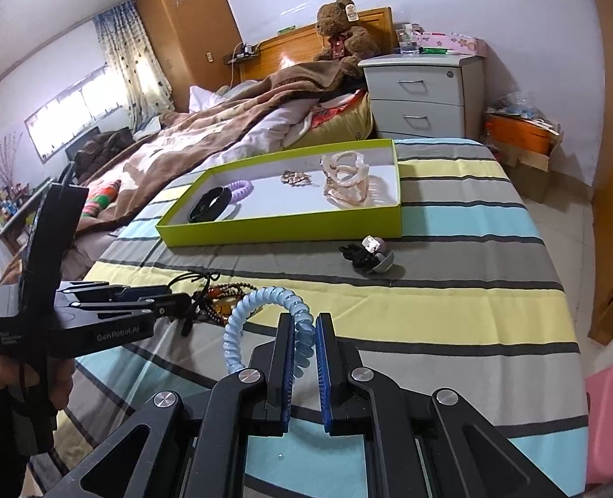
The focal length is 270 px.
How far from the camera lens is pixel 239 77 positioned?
6.421 ft

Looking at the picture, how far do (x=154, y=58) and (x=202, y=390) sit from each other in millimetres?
2989

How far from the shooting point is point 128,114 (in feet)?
6.75

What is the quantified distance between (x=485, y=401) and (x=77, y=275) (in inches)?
34.27

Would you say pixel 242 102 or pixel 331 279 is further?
pixel 242 102

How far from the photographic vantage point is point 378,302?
185mm

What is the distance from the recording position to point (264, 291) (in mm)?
143

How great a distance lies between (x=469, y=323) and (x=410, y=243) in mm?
88

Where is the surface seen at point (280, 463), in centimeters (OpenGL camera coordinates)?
(-1.4, -11.9, -11.8)

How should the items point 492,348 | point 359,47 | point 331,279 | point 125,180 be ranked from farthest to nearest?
point 359,47, point 125,180, point 331,279, point 492,348

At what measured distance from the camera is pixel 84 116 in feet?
5.92

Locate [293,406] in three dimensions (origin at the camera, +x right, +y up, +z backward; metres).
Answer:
(-0.008, -0.093, -0.144)

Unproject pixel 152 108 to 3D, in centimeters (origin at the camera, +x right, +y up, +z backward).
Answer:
(-155.3, 142.7, -218.9)

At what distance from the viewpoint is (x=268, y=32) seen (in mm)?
1594

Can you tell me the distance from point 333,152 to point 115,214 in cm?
66.9

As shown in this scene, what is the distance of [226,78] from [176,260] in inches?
87.72

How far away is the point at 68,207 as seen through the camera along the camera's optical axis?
11.2cm

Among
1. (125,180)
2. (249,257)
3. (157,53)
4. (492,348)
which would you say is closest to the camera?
(492,348)

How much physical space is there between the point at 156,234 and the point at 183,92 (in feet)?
7.67

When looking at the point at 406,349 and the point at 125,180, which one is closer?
the point at 406,349

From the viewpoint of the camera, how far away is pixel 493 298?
156 millimetres

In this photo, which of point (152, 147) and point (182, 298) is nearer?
point (182, 298)

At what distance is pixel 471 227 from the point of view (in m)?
0.21
